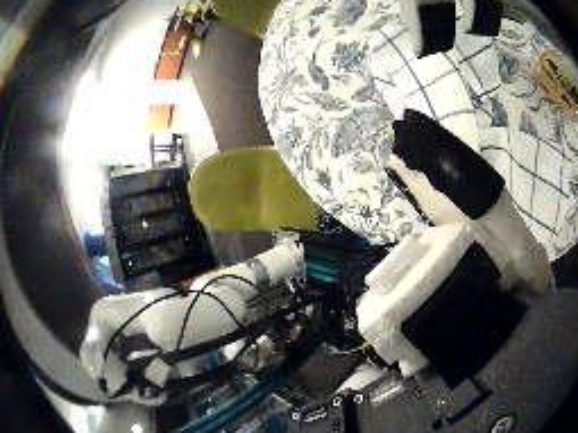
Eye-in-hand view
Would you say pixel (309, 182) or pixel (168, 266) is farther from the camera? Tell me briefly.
In this photo, of pixel (309, 182) and pixel (168, 266), the more distant one is pixel (168, 266).
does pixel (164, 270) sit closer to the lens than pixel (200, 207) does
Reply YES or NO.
NO.
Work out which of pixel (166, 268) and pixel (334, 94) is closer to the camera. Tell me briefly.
Comparing how far pixel (166, 268) and pixel (334, 94) are from the camera, the nearer is pixel (334, 94).
